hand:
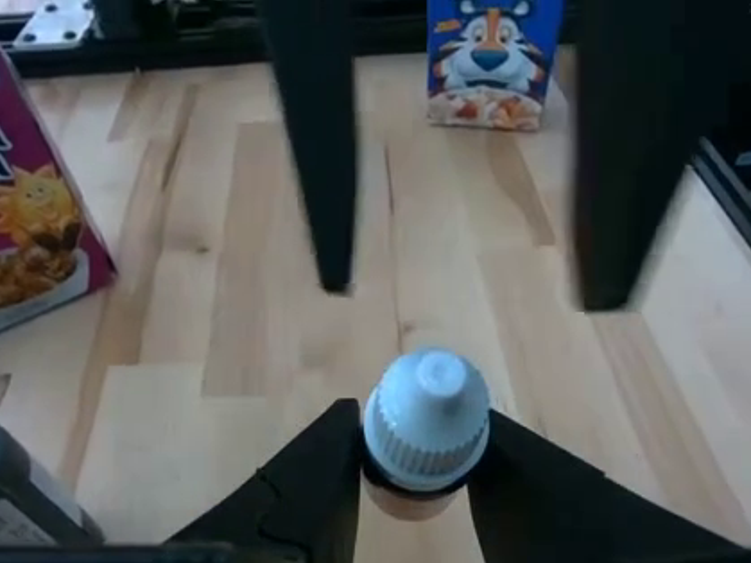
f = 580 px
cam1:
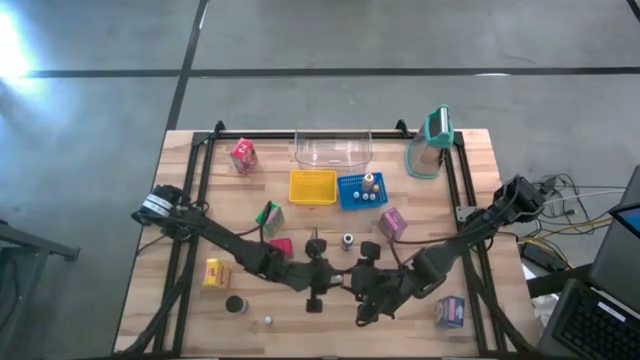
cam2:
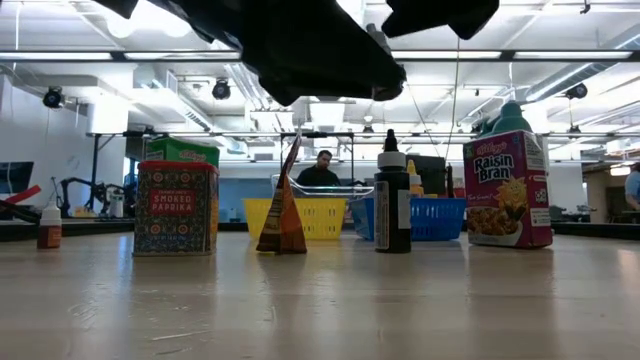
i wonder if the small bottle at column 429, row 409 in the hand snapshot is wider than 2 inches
No.
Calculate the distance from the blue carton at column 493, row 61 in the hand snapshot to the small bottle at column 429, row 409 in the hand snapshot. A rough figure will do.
Roughly 12 inches.
